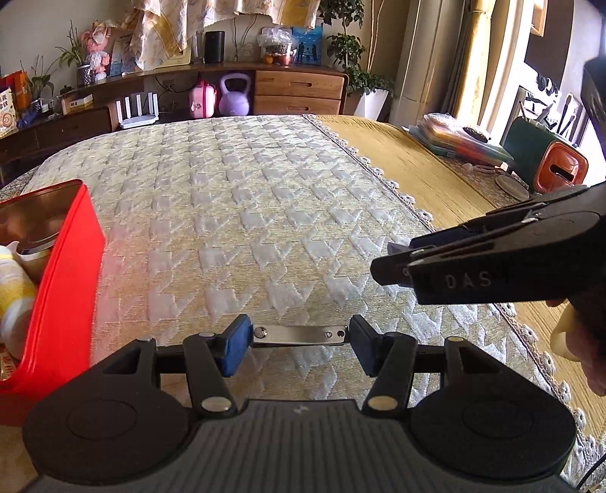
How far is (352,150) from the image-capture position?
0.414m

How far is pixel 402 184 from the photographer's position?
0.355 m

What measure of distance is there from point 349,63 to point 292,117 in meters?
1.328

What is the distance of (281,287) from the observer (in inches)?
8.08

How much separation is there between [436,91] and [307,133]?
58.01 inches

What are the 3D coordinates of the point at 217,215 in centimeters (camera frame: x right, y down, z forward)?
(-7.8, -3.5, 26.0)

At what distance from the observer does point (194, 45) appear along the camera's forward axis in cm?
127.2

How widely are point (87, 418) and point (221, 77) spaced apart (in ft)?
5.489

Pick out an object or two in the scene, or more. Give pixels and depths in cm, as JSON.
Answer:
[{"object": "flat metal bar", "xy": [299, 335], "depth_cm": 14.4}, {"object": "tin wall", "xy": [72, 288], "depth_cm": 13.6}]

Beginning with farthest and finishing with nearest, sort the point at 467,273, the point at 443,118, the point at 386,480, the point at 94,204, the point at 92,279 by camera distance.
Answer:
the point at 443,118 → the point at 94,204 → the point at 92,279 → the point at 467,273 → the point at 386,480

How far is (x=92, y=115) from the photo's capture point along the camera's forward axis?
114.3cm

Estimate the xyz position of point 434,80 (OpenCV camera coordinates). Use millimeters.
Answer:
(816, -1038, 1343)

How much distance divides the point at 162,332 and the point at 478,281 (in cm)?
17.7

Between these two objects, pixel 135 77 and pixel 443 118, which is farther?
pixel 135 77

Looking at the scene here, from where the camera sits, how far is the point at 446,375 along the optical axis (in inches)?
2.75

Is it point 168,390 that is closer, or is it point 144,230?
point 168,390

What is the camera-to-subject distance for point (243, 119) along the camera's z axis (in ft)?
1.580

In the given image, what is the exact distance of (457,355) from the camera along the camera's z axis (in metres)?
0.076
